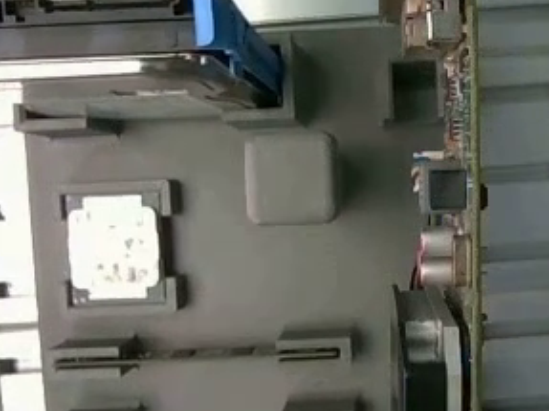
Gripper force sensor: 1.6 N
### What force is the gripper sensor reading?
1.6 N

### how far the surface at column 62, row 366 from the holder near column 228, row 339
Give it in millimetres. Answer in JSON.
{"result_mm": 79}

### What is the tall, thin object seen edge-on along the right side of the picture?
A circuit board

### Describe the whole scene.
A grey fixture surface has raised holders, with a shiny square part on the left and a thin strip held in slots near the bottom. An upright board with electronic components runs down the right side, and a bright blue part shows at the top.

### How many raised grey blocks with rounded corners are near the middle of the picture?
One

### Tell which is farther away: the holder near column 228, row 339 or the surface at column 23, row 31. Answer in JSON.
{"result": "holder near column 228, row 339"}

